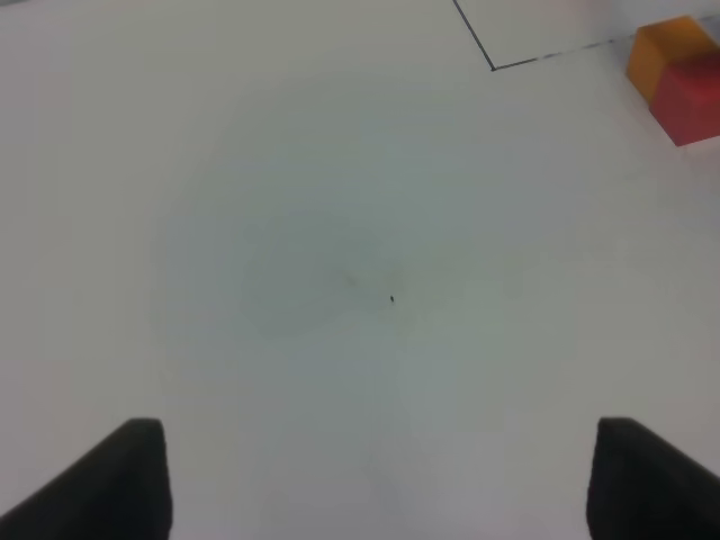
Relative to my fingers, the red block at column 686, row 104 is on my right.
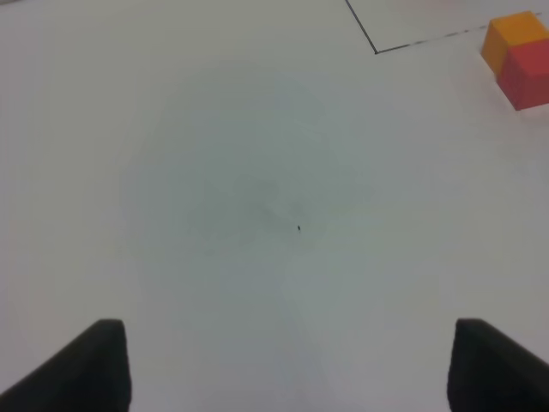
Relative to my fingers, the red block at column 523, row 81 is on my right.
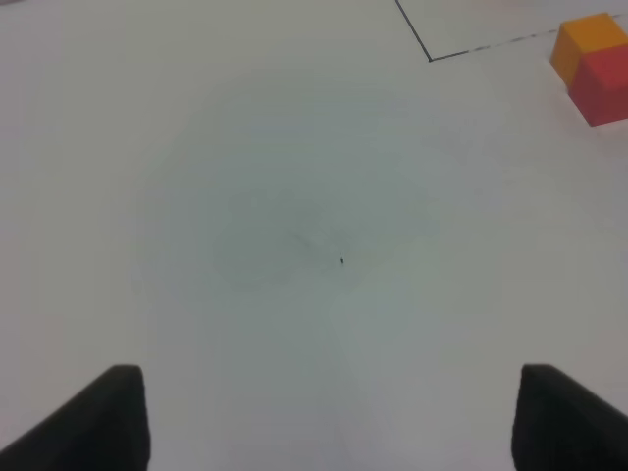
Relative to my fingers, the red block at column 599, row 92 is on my right.
